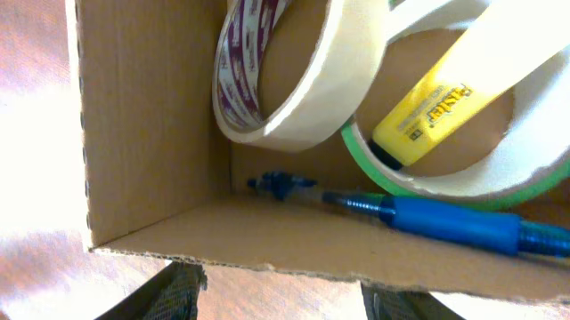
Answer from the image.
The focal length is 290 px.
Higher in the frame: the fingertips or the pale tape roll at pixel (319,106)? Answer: The pale tape roll at pixel (319,106) is higher in the frame.
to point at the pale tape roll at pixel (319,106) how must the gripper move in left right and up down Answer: Approximately 0.013 m right and 0.047 m up.
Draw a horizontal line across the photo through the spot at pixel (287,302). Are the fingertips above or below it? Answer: In the photo, the fingertips are above the spot at pixel (287,302).
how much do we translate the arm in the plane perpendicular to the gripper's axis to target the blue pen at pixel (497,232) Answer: About 0.067 m right and 0.013 m up.
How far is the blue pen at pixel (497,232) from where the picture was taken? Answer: Somewhere near 0.089 m.
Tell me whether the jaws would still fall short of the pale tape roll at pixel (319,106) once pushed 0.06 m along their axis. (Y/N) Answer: N.
